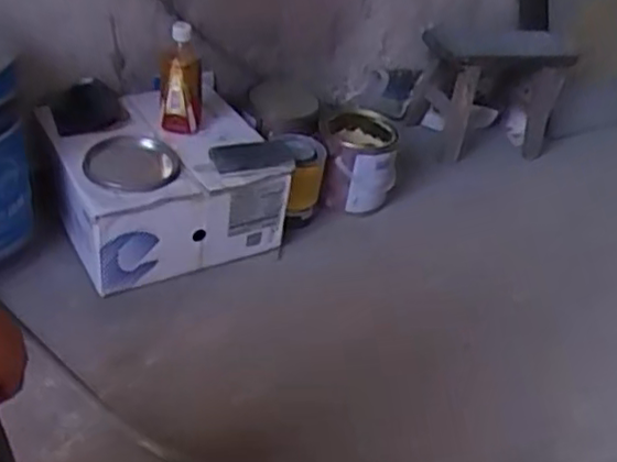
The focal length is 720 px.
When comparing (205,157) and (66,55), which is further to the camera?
(66,55)

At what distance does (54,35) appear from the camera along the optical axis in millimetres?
1278

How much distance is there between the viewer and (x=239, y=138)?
1.223 m

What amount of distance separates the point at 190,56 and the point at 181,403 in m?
0.517

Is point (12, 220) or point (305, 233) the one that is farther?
point (305, 233)

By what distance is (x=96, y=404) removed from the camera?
3.096 ft

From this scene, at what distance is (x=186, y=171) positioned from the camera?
3.686 feet

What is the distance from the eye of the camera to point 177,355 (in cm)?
109.8

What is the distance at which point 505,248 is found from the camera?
1.394 m

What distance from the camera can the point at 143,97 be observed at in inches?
49.15

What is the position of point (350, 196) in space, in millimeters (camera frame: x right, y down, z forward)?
(80, -66, 1367)

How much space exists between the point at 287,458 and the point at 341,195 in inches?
21.46

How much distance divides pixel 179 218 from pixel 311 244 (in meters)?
0.296

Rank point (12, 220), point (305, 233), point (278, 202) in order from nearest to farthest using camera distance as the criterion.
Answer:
point (12, 220) → point (278, 202) → point (305, 233)

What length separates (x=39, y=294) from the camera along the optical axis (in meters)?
1.118

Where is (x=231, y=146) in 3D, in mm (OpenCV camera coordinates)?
(-124, -137, 1166)

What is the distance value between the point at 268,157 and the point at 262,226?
13.9 cm

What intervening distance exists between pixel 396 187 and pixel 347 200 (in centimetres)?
11.5

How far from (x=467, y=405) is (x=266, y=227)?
446mm

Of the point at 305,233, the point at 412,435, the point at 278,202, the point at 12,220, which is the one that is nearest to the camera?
the point at 412,435

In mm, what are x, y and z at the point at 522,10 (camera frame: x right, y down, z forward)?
(532, -549, 1799)

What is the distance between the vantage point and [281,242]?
127.7 cm

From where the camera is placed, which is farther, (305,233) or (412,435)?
(305,233)
